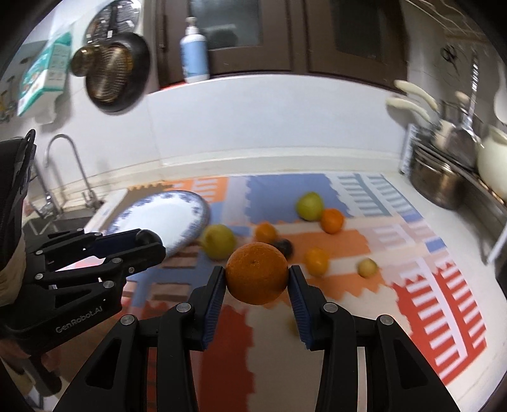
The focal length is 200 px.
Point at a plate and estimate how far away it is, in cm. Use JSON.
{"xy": [176, 215], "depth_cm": 34.9}
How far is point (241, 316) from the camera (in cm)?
19.6
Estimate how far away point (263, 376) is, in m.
0.140
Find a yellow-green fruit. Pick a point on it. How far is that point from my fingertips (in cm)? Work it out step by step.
Where the fingertips would meet: at (258, 271), depth ≈ 12.9 cm
Yellow-green fruit: at (217, 238), depth ≈ 24.3 cm
Ahead = object depth − fingertip depth = 24.3 − 12.9 = 11.4 cm
Right of the fingertips ≈ -5.0 cm
Down from the fingertips ≈ -1.1 cm
Total distance = √(ahead² + right² + down²) = √(11.4² + (-5.0)² + (-1.1)²) = 12.5 cm
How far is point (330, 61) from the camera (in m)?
0.367
